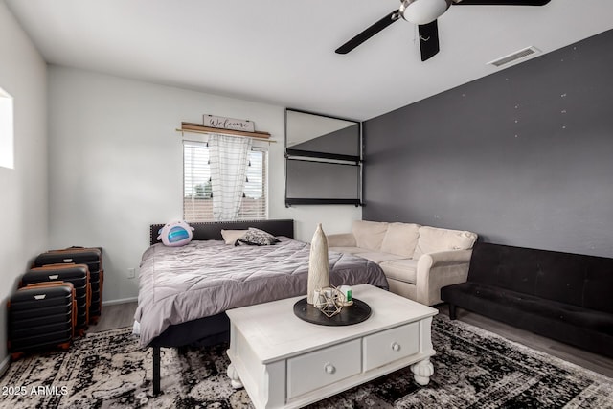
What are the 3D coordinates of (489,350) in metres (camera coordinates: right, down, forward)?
(1.46, 1.16, 2.31)

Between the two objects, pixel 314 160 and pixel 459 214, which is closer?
pixel 459 214

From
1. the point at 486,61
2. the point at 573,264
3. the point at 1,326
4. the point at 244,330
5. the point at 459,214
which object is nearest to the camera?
the point at 244,330

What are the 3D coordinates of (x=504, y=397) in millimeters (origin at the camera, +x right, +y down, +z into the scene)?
(1192, 1160, 1749)

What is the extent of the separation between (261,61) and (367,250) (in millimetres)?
3018

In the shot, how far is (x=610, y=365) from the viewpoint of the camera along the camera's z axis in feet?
6.80

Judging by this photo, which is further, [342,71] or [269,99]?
[269,99]

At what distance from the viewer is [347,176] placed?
17.0 feet

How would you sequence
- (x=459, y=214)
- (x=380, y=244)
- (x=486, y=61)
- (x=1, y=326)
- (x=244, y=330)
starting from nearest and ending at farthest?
(x=244, y=330)
(x=1, y=326)
(x=486, y=61)
(x=459, y=214)
(x=380, y=244)

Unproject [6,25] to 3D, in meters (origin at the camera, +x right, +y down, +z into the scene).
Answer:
(-2.24, -1.33, 2.16)

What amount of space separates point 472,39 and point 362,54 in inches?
38.5

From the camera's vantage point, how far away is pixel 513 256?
2941 mm

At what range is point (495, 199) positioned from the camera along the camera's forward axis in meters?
3.33

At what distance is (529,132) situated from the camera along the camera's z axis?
3.05m

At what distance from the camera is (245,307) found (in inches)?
75.9

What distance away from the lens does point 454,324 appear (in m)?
2.80

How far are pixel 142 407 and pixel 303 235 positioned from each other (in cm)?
332

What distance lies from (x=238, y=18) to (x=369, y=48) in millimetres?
1227

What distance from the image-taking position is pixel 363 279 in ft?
8.43

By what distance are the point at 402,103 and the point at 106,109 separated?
3963 mm

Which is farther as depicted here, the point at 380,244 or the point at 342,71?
the point at 380,244

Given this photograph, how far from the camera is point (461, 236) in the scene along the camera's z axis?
3420 millimetres

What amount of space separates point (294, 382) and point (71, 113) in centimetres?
368
